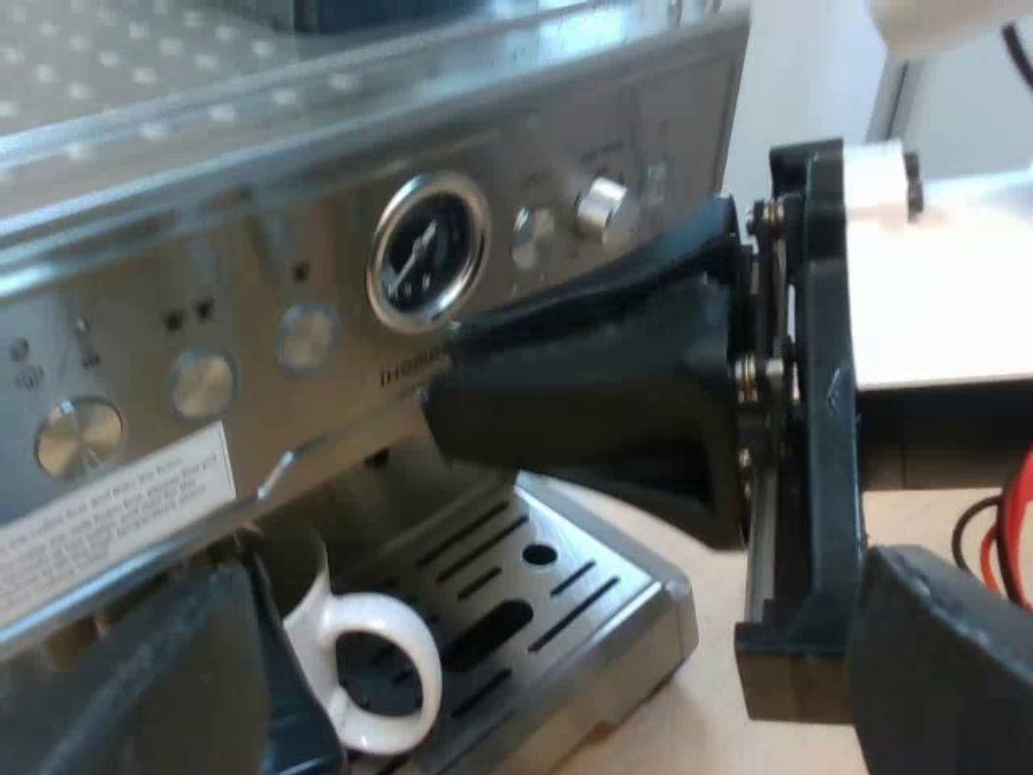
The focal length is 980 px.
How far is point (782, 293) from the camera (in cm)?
19.5
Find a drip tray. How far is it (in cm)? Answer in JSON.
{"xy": [557, 620], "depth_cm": 46.4}
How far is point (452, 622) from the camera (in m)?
0.461
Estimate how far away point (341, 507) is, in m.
0.455
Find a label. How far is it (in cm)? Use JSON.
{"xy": [62, 544], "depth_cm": 22.2}
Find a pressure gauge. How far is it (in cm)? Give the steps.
Position in the image: (431, 230)
Endpoints: (402, 329), (454, 173)
Apparent size = √((454 − 402)² + (329 − 173)²) = 164 px
True size ≈ 4.5 cm
Distance from the camera = focal length × true size ÷ apparent size = 980 × 4.5 ÷ 164 = 26.9 cm
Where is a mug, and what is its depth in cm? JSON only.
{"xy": [317, 614], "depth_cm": 35.0}
